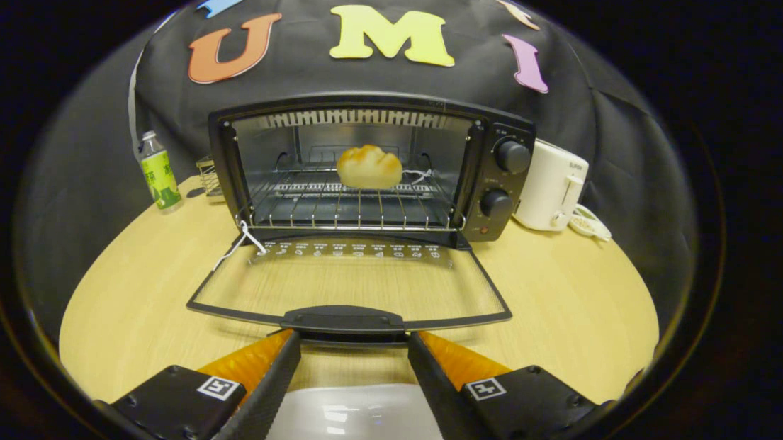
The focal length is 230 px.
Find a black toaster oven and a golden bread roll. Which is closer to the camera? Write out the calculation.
Black toaster oven: at (501, 168), depth ≈ 18.3 cm
Golden bread roll: at (370, 166), depth ≈ 22.1 cm
Depths: 18.3 < 22.1
Answer: black toaster oven
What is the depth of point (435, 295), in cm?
20.8
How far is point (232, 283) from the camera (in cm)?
22.0
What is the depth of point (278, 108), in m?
0.16
